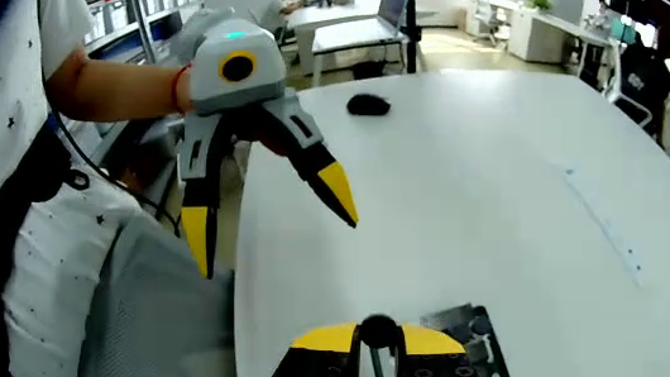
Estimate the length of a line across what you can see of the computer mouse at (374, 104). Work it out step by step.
Physical size ≈ 9.3 cm
Edges: (348, 103), (390, 105)
Apparent size = sqrt((390 - 348)^2 + (105 - 103)^2) = 42 px
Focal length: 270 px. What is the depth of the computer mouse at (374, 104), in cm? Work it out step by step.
Distance = focal length * physical size / apparent size = 270 * 9.3 / 42 = 59.8 cm
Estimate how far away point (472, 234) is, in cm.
35.3
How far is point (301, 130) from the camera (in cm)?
20.2
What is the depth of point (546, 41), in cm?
281.5
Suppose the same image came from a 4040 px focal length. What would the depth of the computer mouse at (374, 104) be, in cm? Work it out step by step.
Distance = focal length * physical size / apparent size = 4040 * 9.3 / 42 = 894.6 cm
